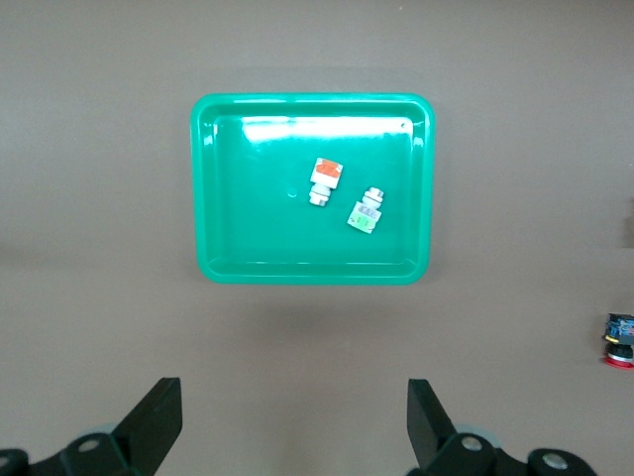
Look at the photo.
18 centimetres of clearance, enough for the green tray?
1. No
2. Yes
1
